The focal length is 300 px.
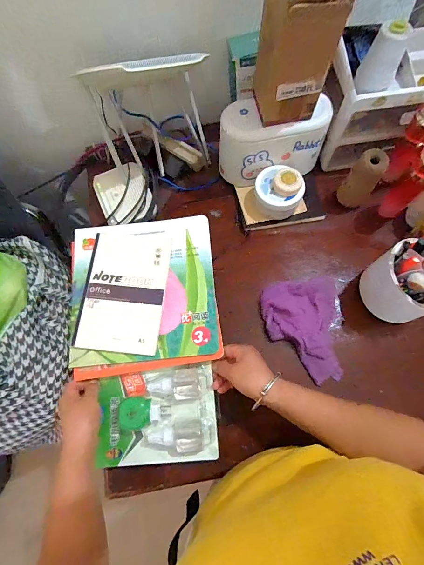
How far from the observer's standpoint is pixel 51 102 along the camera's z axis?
0.652 metres

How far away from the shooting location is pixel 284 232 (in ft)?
2.047

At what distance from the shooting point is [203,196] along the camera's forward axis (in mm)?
655

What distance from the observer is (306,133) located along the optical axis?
54.5 cm

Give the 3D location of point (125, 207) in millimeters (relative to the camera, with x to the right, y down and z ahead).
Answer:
(-179, -155, 620)

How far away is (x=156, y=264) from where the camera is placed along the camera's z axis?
1.721 ft

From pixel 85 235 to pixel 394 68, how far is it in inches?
23.06

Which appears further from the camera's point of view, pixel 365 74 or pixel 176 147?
pixel 176 147

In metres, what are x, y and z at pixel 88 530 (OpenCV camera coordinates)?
(-0.145, 0.293, 0.356)

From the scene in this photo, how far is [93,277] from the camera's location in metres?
0.520

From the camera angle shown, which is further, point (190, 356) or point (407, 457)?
point (190, 356)

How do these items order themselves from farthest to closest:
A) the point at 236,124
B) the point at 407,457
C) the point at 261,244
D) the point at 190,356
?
the point at 261,244
the point at 236,124
the point at 190,356
the point at 407,457

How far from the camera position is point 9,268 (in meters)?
0.613

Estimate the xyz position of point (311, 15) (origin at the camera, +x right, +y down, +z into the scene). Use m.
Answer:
(0.125, -0.336, 0.378)

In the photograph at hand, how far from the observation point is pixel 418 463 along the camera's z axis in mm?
327

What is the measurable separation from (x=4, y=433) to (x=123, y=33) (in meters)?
0.837

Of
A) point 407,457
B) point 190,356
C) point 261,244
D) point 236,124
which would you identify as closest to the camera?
point 407,457

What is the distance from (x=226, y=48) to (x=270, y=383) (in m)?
0.588

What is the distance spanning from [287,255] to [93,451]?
47.2cm

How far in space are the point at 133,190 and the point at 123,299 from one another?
0.254 metres

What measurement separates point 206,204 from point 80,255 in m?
0.280

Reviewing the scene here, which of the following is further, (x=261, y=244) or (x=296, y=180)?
(x=261, y=244)

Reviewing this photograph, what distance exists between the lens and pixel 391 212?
60.2 cm
